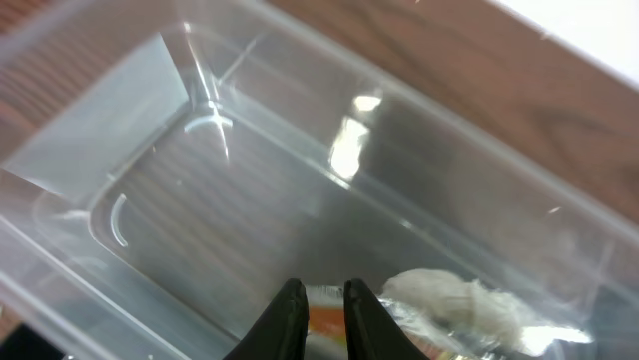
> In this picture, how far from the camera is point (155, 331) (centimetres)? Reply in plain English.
Point (155, 331) has a depth from the camera of 17.7 cm.
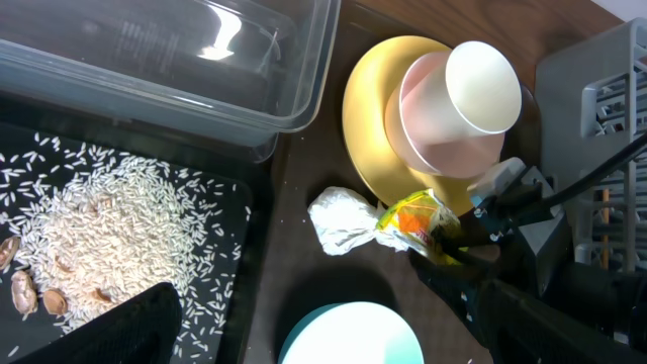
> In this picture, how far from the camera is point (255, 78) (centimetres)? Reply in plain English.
Point (255, 78) has a depth from the camera of 28.2 cm.
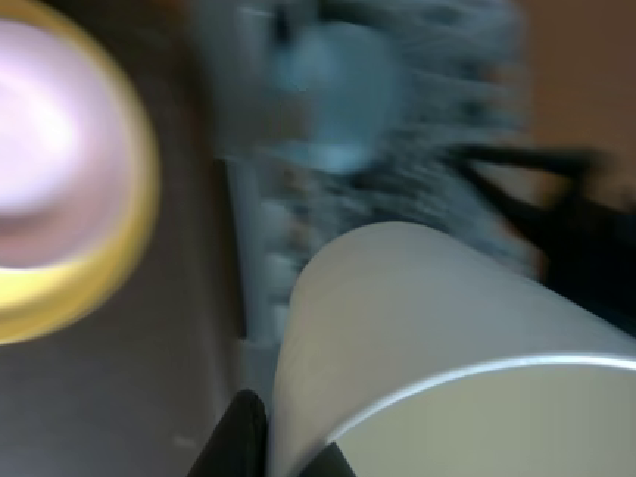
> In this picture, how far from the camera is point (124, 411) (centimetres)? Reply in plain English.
Point (124, 411) has a depth from the camera of 32.0 cm.
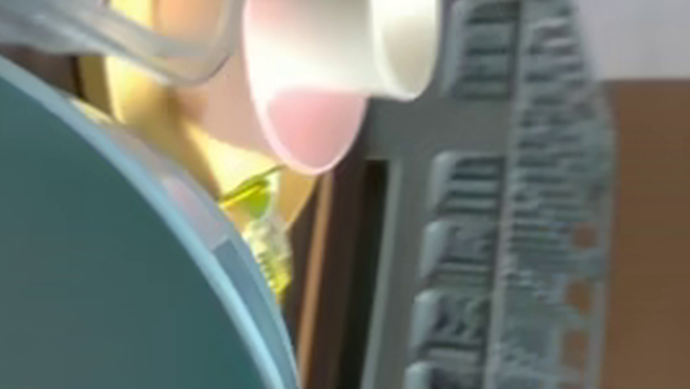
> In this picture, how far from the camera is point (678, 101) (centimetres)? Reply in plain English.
Point (678, 101) has a depth from the camera of 109.6 cm.
